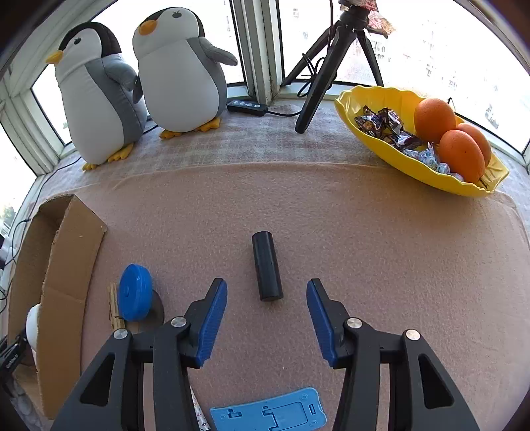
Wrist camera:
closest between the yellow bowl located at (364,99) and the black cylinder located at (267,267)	The black cylinder
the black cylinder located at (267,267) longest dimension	53 mm
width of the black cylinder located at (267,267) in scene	16 mm
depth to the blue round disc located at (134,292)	131 mm
